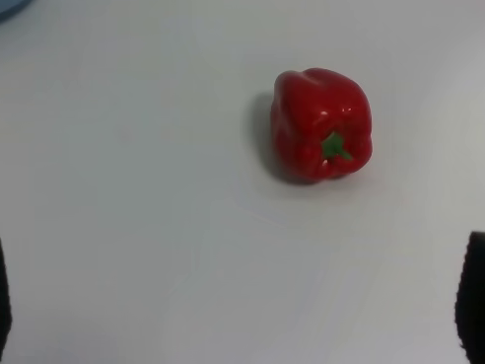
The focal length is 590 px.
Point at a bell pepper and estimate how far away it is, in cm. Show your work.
Location: (320, 125)
Endpoints: (321, 68), (321, 181)
Apparent size = 181 - 68 = 113 px
True size ≈ 8.8 cm
Distance from the camera = focal length · true size / apparent size = 590 · 8.8 / 113 = 45.9 cm
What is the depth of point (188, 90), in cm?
51.8
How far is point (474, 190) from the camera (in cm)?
45.2
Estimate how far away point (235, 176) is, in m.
0.461
